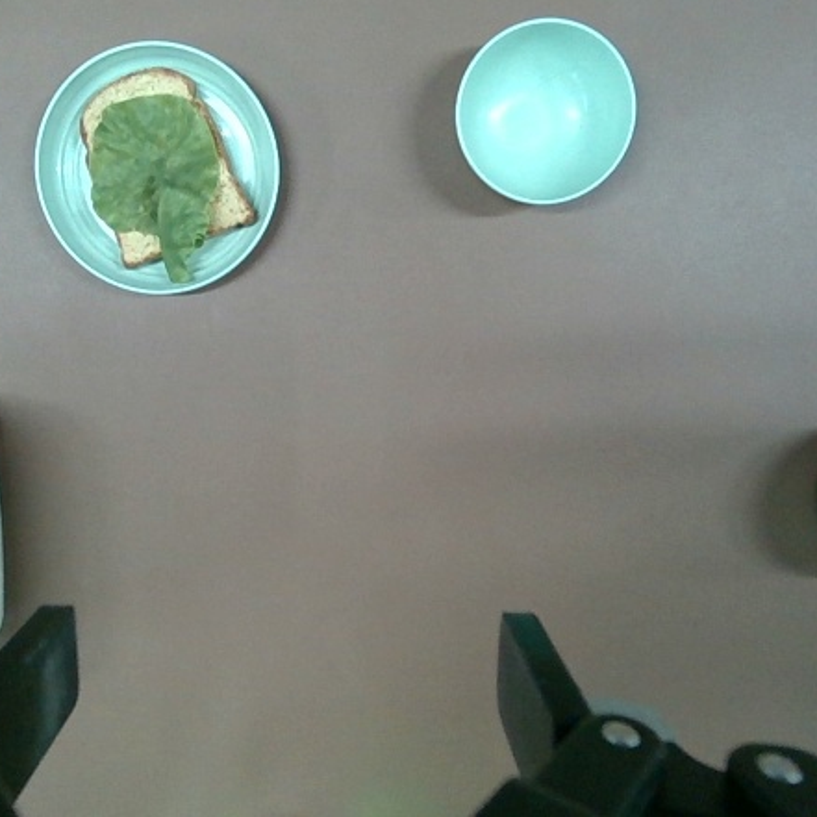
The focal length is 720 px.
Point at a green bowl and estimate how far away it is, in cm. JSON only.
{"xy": [547, 95], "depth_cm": 57.2}
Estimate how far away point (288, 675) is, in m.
0.670
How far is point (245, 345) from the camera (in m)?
0.623
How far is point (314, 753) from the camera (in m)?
0.682
